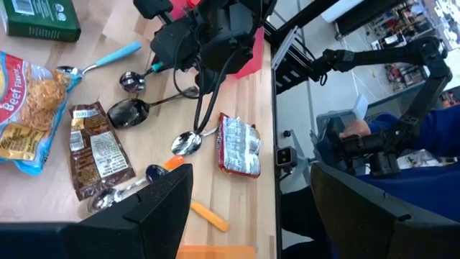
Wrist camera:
the brown sachet at x=97, y=147 left-right relation to gripper:
Left
depth of the ramen packet at x=238, y=144:
19.4 in
sensor-to-brown sachet at x=97, y=147 distance:
12.7 in
